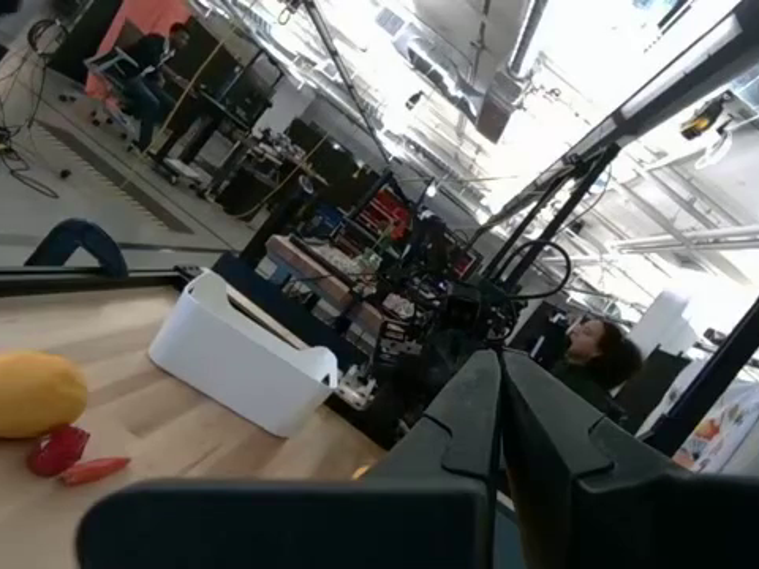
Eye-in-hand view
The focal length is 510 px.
Input: gripper cam: up or down to line up with the yellow fruit?
Output: Down
Input: How far should the hand move laterally to line up with the yellow fruit, in centimetres? A rough figure will do. Don't use digits.
Output: Twenty-nine centimetres left
Input: Suppose you drive the end effector forward by 10 centimetres. Would you still come up short of the yellow fruit? (yes/no)
Output: Yes
